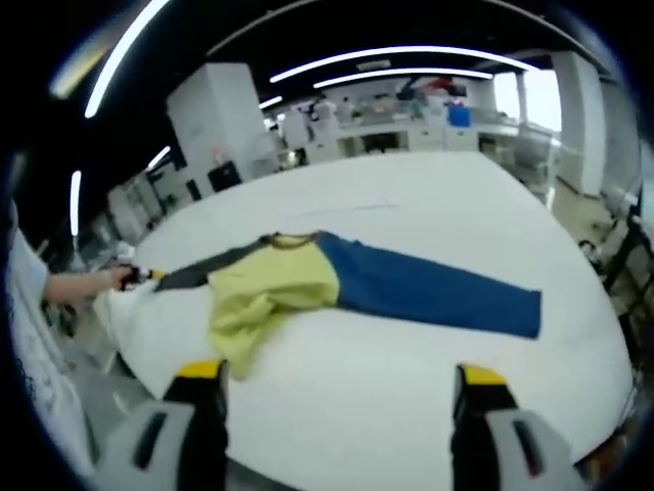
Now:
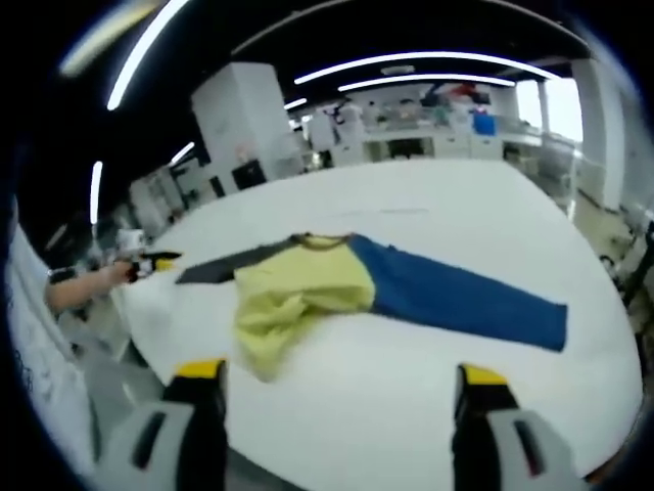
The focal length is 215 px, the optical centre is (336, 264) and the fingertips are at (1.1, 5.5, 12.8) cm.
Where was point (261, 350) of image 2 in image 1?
[232, 351]
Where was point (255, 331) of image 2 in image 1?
[228, 333]
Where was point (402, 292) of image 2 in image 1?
[368, 287]
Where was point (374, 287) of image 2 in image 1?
[339, 283]
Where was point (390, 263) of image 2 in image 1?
[356, 259]
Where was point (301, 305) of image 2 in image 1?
[268, 304]
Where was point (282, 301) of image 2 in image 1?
[249, 301]
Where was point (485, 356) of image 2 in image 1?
[459, 347]
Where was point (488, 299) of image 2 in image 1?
[458, 289]
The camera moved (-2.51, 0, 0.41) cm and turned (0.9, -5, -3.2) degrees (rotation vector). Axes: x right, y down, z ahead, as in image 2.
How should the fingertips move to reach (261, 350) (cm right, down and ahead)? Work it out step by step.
In image 1: (232, 351)
Lens distortion: too large to triangulate
Depth by eye ≈ 23.9 cm
Right of the camera ≈ -9.2 cm
Down from the camera ≈ 10.7 cm
Offset = (right, down, depth) − fingertips = (-9.2, 10.7, 23.9) − (1.1, 5.5, 12.8) = (-10.3, 5.2, 11.1) cm
Between the fingers? no
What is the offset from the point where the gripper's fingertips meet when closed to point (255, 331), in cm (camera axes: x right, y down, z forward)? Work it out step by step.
In image 1: (228, 333)
Lens distortion: too large to triangulate
Depth by eye ≈ 26.5 cm
Right of the camera ≈ -10.8 cm
Down from the camera ≈ 9.1 cm
Offset = (right, down, depth) − fingertips = (-10.8, 9.1, 26.5) − (1.1, 5.5, 12.8) = (-11.9, 3.6, 13.7) cm
Between the fingers? no
